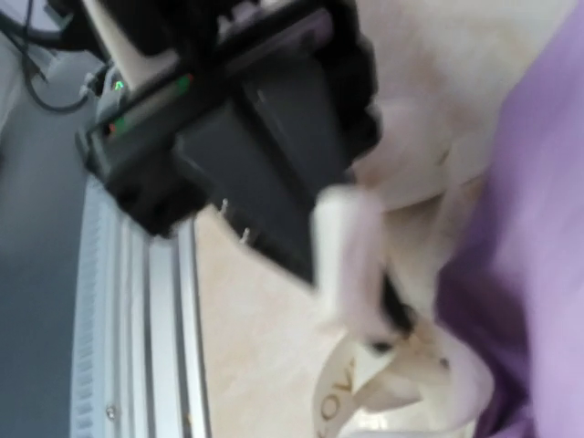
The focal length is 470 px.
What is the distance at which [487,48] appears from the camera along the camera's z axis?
0.816ft

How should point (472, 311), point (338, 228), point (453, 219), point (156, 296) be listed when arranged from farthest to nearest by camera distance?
point (156, 296), point (453, 219), point (472, 311), point (338, 228)

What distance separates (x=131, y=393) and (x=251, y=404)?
9.8 cm

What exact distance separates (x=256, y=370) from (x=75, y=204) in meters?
0.283

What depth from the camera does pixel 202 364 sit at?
0.882 feet

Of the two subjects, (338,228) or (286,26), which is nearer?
(338,228)

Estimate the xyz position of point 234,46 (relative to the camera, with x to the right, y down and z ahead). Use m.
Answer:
(-0.016, -0.054, 0.141)

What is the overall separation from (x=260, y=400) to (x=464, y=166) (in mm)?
161

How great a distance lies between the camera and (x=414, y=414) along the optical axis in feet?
0.625

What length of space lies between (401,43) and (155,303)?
0.240 meters

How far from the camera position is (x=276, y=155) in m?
0.124

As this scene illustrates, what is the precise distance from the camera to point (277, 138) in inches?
4.88

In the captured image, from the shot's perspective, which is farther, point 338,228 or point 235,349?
point 235,349

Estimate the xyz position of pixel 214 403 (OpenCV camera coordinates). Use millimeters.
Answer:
(-41, 104, 252)

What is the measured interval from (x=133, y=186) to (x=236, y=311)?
0.504ft

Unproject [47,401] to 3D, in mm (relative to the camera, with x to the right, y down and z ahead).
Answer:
(-190, 144, 331)

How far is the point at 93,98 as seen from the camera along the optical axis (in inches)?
20.43

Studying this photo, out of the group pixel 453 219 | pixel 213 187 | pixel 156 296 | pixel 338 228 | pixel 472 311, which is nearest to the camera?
pixel 338 228

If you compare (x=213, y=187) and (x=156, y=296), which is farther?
(x=156, y=296)

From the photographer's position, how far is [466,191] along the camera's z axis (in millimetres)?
221

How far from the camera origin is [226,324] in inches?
10.67

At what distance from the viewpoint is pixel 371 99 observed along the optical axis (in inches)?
6.96

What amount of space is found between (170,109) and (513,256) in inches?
4.46
